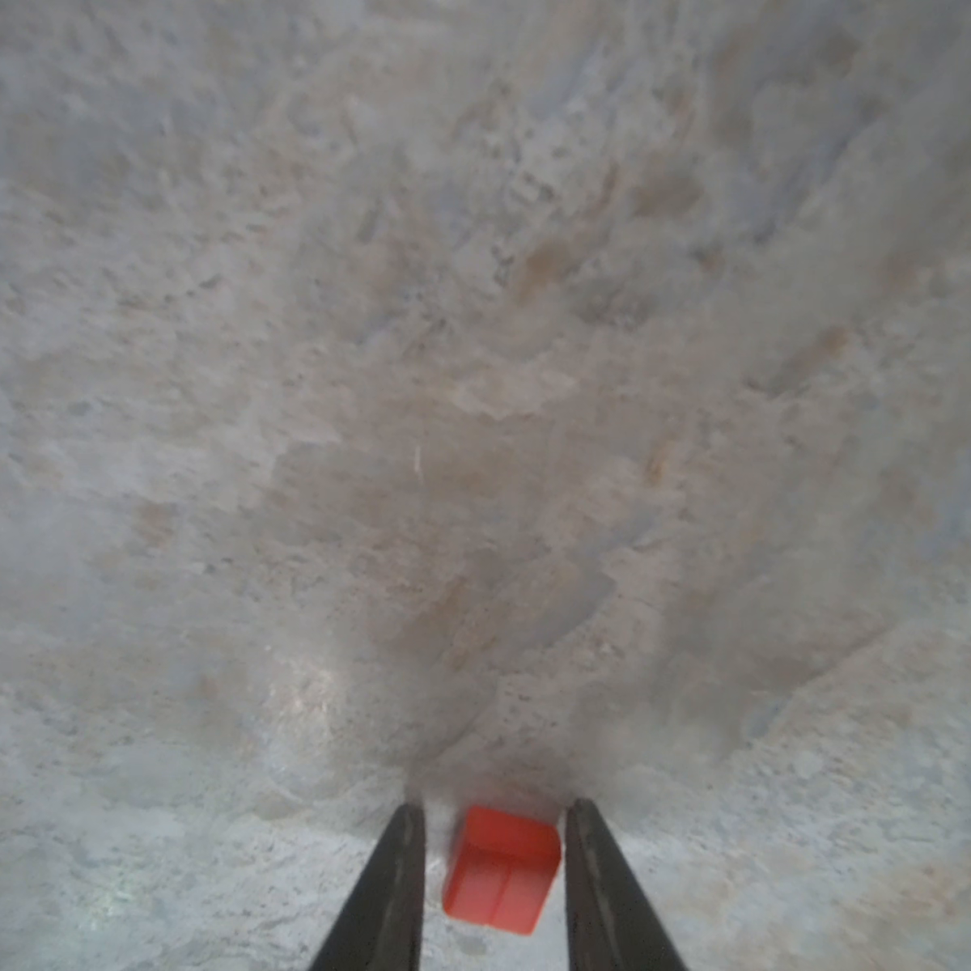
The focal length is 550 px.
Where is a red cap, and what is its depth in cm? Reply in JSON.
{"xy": [501, 869], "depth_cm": 9.0}
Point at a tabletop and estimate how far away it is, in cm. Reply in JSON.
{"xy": [498, 337], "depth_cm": 7.4}
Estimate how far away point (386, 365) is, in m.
0.07
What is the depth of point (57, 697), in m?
0.09
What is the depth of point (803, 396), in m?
0.08
